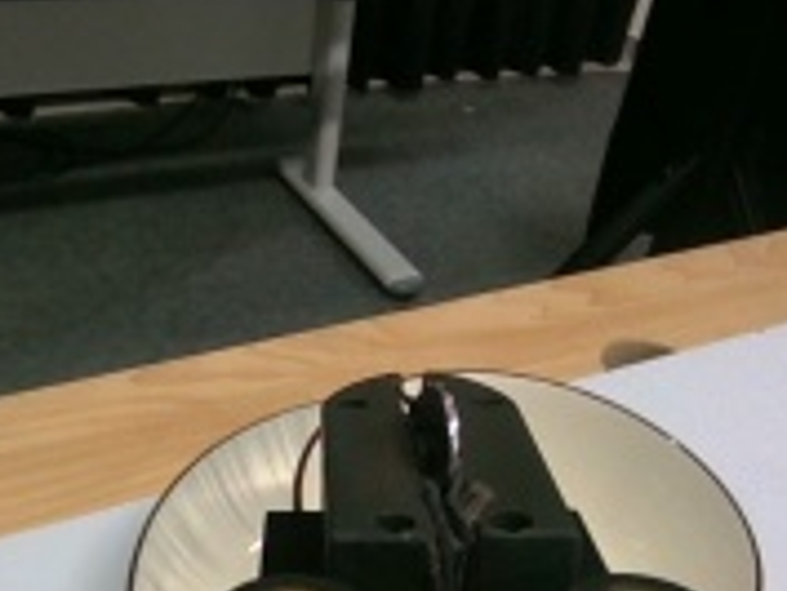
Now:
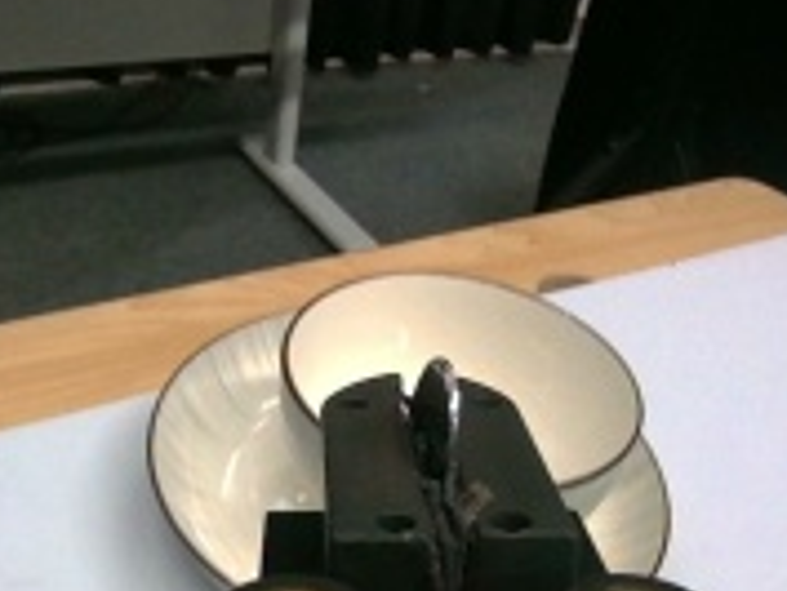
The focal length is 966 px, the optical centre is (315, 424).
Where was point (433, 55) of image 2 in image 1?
[479, 76]
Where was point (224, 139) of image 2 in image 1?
[262, 162]
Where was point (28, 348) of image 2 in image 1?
[10, 432]
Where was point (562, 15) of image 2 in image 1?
[613, 34]
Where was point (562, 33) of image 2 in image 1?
[613, 53]
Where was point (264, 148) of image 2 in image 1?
[303, 172]
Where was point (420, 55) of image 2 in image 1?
[465, 76]
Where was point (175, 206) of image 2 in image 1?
[210, 231]
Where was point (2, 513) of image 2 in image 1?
out of view
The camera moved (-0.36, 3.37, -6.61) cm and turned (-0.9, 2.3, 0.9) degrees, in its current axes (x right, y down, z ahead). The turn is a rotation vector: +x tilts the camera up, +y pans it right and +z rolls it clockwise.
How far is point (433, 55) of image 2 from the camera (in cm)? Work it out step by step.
In image 1: (479, 76)
Lens distortion: small
With the camera's turn undone = (479, 76) rotated by (0.9, -2.3, -0.9) degrees = (435, 59)
Parallax in y = 59 − 55 = 4 px, too small to triangulate
Depth ≈ 249.9 cm
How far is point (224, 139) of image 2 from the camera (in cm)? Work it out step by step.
In image 1: (262, 162)
Lens distortion: small
With the camera's turn undone = (262, 162) rotated by (0.9, -2.3, -0.9) degrees = (218, 146)
Parallax in y = 146 − 139 = 7 px, too small to triangulate
Depth ≈ 204.1 cm
